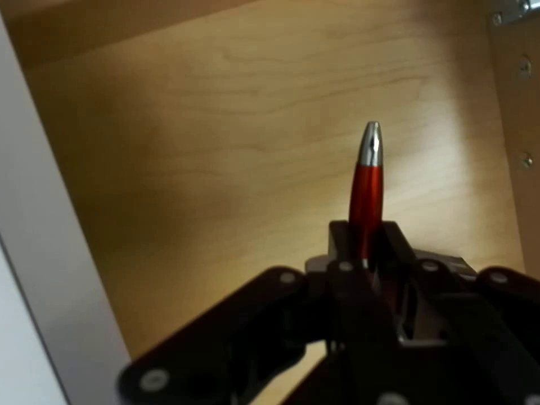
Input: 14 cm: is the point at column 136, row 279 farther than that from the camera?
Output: yes
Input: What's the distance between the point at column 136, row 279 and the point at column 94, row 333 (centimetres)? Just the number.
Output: 14.9
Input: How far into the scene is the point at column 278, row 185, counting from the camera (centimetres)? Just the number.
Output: 27.0
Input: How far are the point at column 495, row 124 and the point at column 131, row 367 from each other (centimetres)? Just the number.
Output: 24.9
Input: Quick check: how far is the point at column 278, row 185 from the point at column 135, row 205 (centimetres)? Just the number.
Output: 9.7
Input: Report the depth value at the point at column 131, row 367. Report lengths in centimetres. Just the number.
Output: 8.8
